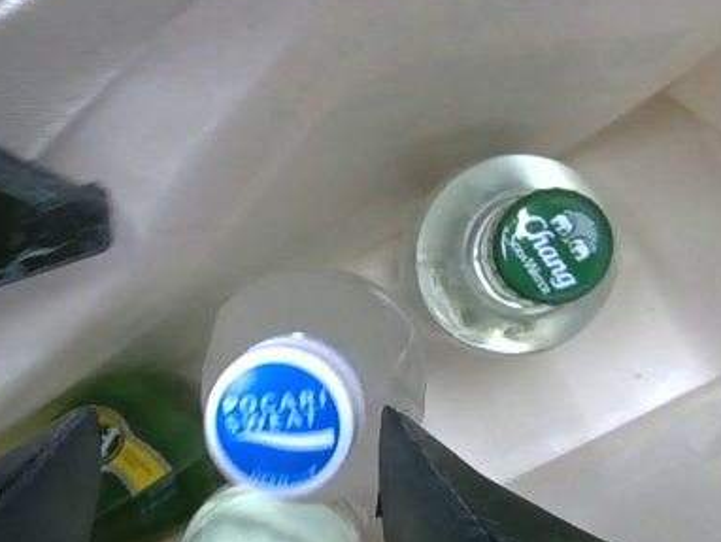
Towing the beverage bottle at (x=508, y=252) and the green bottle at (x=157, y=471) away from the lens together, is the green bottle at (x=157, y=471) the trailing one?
No.
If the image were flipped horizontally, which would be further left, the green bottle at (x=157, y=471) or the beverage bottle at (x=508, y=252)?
The beverage bottle.
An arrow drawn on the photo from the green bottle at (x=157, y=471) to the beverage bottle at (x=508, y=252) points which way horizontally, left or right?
Right.
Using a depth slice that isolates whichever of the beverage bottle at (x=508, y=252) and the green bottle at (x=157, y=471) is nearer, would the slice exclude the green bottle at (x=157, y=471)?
Yes.
